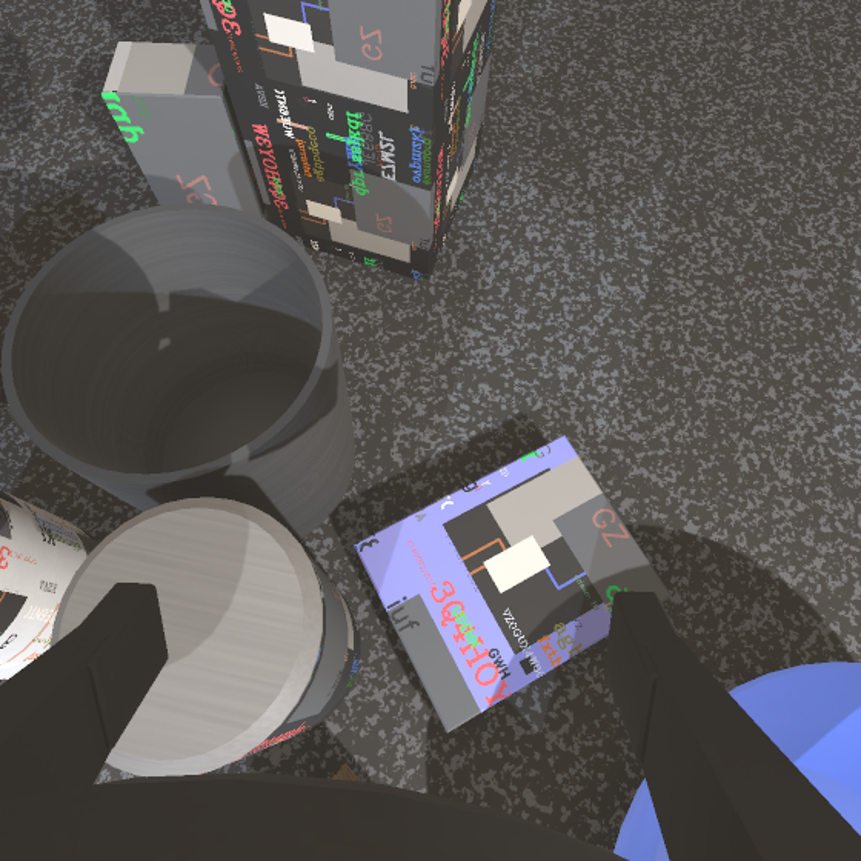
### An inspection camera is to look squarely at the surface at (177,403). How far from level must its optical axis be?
Approximately 4 degrees

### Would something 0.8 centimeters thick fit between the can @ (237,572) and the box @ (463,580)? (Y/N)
Y

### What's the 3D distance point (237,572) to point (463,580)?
Approximately 12.0 centimeters

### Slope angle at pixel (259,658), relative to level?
Approximately 0 degrees

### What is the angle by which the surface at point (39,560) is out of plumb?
Approximately 0 degrees

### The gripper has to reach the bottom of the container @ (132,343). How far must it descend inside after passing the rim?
Approximately 11.1 centimeters

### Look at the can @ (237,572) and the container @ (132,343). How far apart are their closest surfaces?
Approximately 0.7 centimeters

